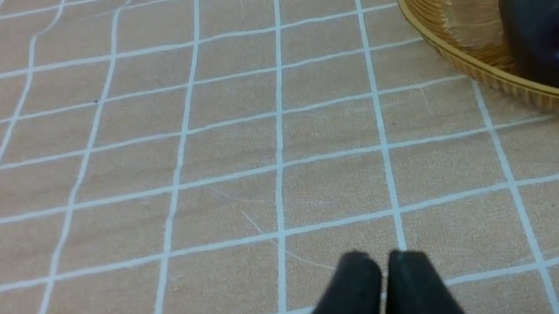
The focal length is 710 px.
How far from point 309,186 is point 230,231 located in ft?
0.12

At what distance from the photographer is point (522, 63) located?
0.977ft

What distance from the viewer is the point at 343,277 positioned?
105 mm

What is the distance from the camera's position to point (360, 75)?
36.0 cm

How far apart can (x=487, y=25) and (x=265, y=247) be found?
0.17 metres

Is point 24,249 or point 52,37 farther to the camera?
point 52,37

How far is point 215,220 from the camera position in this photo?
310 millimetres

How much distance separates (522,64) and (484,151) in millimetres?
42

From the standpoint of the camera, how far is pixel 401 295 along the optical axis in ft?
0.32

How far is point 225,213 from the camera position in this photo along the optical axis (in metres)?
0.31

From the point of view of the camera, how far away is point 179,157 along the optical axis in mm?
347

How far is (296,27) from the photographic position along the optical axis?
0.41 meters

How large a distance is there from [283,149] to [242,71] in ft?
0.24

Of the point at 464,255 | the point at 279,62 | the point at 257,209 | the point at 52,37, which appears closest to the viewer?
the point at 464,255

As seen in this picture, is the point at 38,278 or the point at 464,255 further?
the point at 38,278

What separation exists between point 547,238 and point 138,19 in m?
0.29

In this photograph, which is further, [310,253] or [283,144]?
[283,144]

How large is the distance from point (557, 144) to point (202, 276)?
15.6 centimetres

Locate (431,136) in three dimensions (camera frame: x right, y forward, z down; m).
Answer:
(0.068, 0.314, -0.009)

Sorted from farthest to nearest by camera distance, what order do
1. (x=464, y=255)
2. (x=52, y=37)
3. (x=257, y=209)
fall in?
(x=52, y=37) → (x=257, y=209) → (x=464, y=255)

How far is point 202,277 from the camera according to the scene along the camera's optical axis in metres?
0.29

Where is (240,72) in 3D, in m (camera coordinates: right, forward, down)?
(-0.021, 0.388, -0.046)

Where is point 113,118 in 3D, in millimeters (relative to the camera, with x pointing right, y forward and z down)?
(-85, 383, -20)
